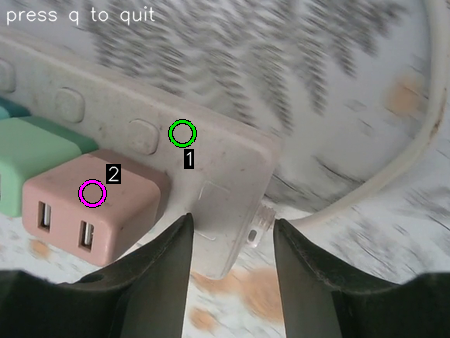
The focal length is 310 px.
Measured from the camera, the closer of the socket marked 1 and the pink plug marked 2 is the pink plug.
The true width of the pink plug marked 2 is 4.6 centimetres.
